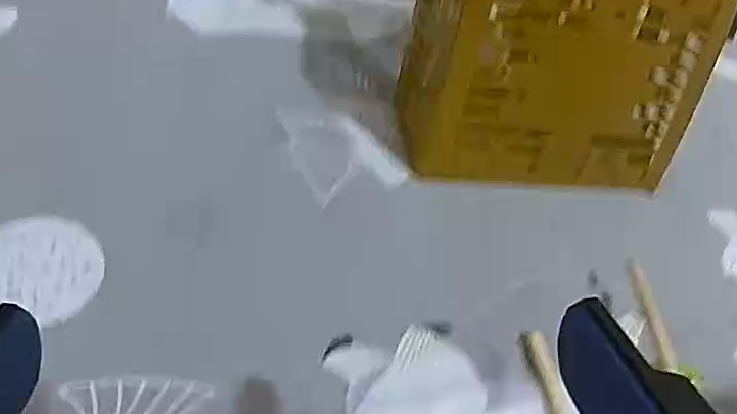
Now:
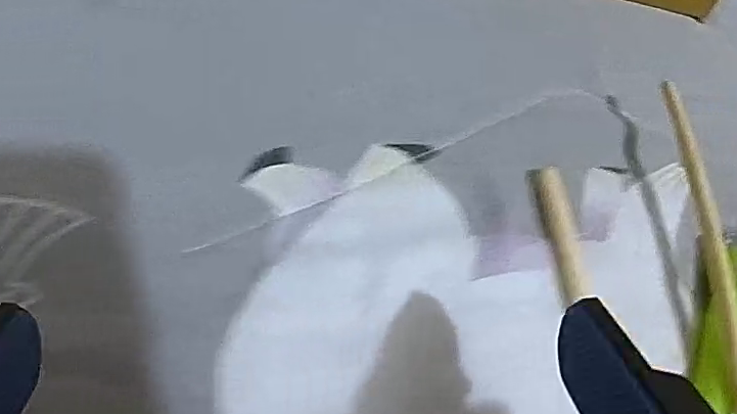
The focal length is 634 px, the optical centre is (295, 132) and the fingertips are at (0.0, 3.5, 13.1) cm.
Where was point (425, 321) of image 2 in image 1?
out of view
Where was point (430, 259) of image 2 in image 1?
[456, 402]
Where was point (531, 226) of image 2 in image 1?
[524, 372]
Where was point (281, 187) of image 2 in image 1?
[349, 362]
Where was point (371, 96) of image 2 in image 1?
[401, 292]
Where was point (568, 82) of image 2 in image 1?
[545, 261]
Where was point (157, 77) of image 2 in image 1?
[247, 289]
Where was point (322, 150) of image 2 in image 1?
[374, 334]
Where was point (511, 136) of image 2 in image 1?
[505, 311]
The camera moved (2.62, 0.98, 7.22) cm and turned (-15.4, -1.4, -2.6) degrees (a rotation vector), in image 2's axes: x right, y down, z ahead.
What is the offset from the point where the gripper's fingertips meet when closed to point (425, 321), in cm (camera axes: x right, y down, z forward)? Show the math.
Same point in image 1: out of view, so can't triangulate
Estimated depth ≈ 14.5 cm
Right of the camera ≈ 3.1 cm
Down from the camera ≈ 4.5 cm
Offset = (right, down, depth) - fingertips = (3.1, 4.5, 14.5) - (0.0, 3.5, 13.1) = (3.1, 1.0, 1.4) cm
Between the fingers? maybe
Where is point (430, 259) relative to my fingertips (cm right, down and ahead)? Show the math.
Same point in image 1: (456, 402)
Lens distortion: too large to triangulate
Estimated depth ≈ 15.6 cm
Right of the camera = (x - centre x) * depth / focal length = (430 - 295) * 15.6 / 634 = 3.3 cm
Down from the camera = (y - centre y) * depth / focal length = (259 - 132) * 15.6 / 634 = 3.1 cm
Offset = (right, down, depth) - fingertips = (3.3, 3.1, 15.6) - (0.0, 3.5, 13.1) = (3.3, -0.4, 2.5) cm
Between the fingers? no
